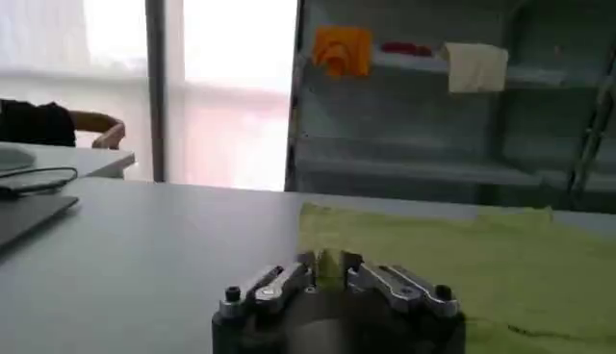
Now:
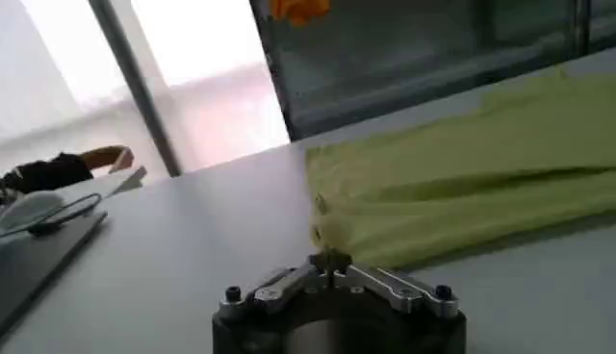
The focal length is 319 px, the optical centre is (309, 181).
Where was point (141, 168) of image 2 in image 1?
[129, 157]
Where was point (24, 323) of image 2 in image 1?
out of view
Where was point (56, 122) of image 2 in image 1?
[61, 70]
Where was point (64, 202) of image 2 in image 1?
[36, 164]
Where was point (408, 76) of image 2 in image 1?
[415, 160]
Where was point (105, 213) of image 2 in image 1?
[75, 199]
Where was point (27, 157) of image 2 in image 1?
[14, 91]
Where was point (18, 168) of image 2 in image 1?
[2, 102]
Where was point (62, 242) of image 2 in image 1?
[13, 219]
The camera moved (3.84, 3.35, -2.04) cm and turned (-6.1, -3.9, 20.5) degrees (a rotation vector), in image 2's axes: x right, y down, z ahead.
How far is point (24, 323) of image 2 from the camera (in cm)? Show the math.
Same point in image 1: out of view, so can't triangulate
Depth ≈ 27.7 cm
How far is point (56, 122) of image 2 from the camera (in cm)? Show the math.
Same point in image 1: (61, 70)
Lens distortion: small
With the camera's turn undone = (61, 70) rotated by (6.1, 3.9, -20.5) degrees = (60, 128)
Shift in y = 128 − 122 = 6 px, too small to triangulate
Depth ≈ 161.1 cm
